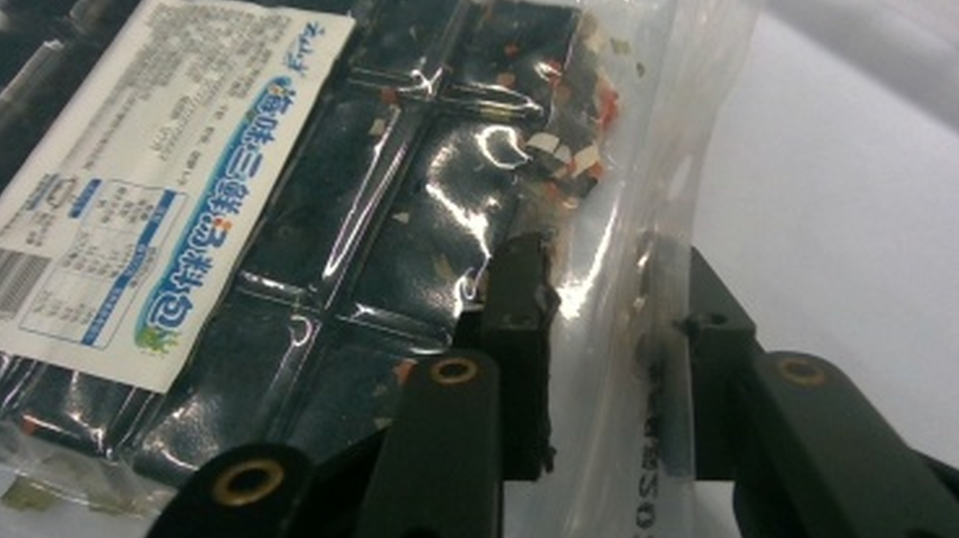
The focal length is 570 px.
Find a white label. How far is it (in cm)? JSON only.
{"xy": [159, 172], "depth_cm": 12.3}
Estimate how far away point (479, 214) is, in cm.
11.4
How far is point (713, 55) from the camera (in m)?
0.143
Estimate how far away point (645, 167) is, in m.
0.115
